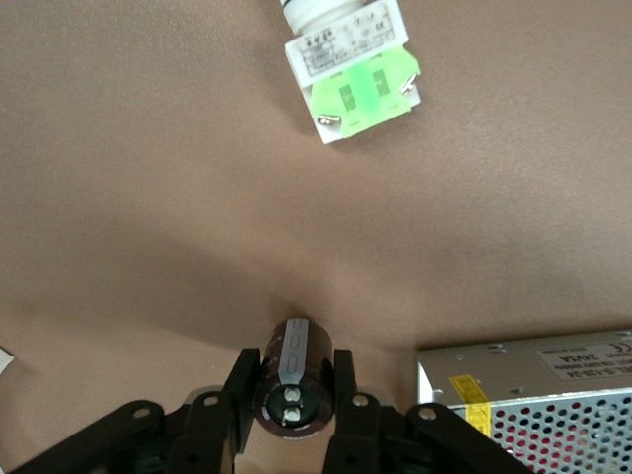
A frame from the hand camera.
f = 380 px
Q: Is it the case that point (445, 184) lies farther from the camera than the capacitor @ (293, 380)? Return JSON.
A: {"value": true}
